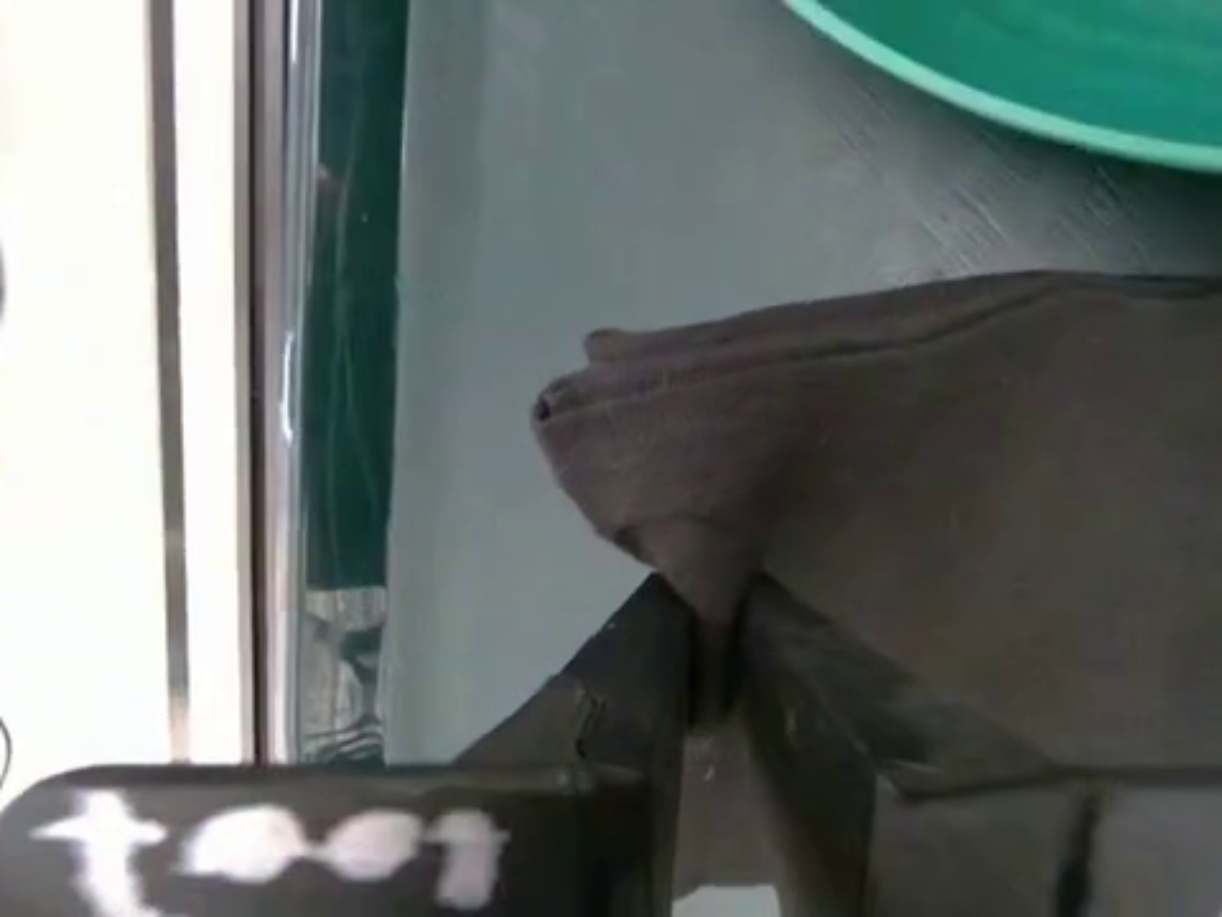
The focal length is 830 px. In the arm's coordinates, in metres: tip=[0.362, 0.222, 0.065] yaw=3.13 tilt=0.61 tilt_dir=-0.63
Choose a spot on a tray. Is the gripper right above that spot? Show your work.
Tray: pixel (510, 284)
Going straight down, the gripper lands at: (813, 575)
Error right in the image ≈ -0.087 m
Error up in the image ≈ 0.065 m
Image right, in the arm's axes = (cos(yaw), sin(yaw)) = (cos(3.13), sin(3.13)) = (-1.000, 0.012)
Image up, in the arm's axes = (-sin(yaw), cos(yaw)) = (-0.012, -1.000)
Move = error right × image right + error up × image up = -0.087 × (-1.000, 0.012) + 0.065 × (-0.012, -1.000) = (0.086, -0.066) m
New position = tip + move = (0.362, 0.222) + (0.086, -0.066) = (0.448, 0.156) m
Length of the move = √(0.086² + (-0.066)²) = 0.108 m
Lined up (within 0.02 m)? 0.108 ≥ 0.02, so no
